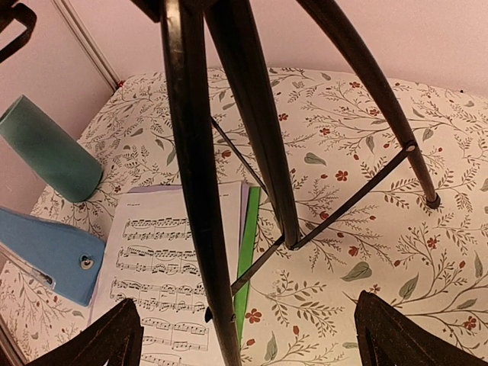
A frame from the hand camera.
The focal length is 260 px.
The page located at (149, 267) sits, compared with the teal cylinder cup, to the right in the photo.
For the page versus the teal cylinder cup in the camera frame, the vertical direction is down.
